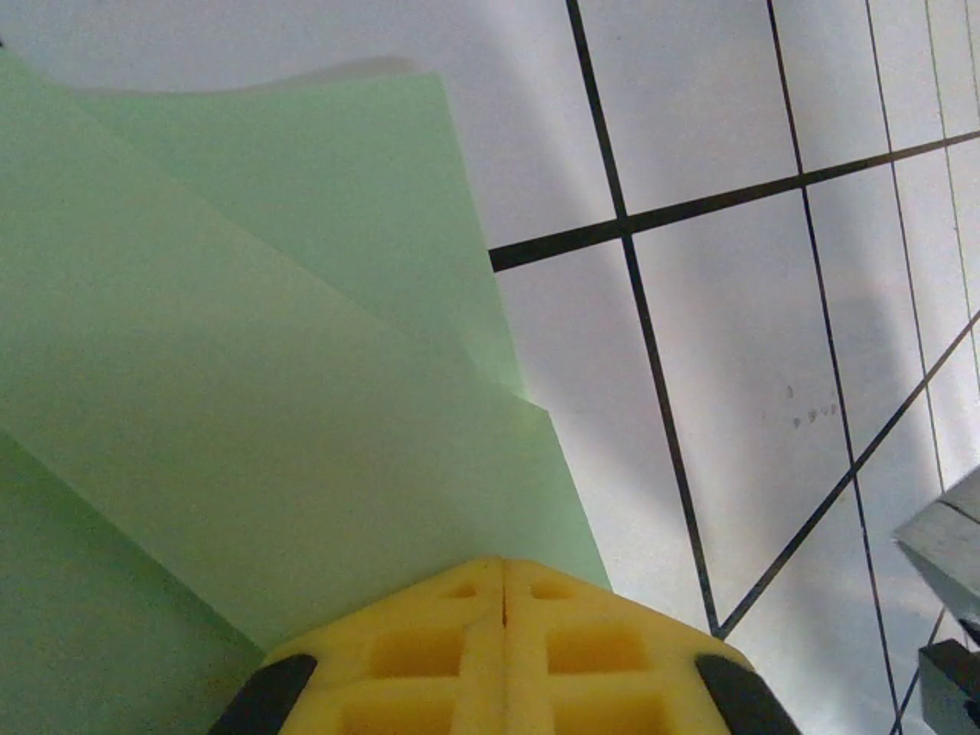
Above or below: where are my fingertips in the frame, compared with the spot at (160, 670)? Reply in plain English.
In the frame, the fingertips are above the spot at (160, 670).
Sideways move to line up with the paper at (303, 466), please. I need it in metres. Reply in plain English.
For the paper at (303, 466): 0.024 m left.
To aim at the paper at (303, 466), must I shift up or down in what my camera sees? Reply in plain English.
Up in the wrist-cam view.
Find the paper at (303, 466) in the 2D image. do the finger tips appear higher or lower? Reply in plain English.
The finger tips are lower in the 2D image.
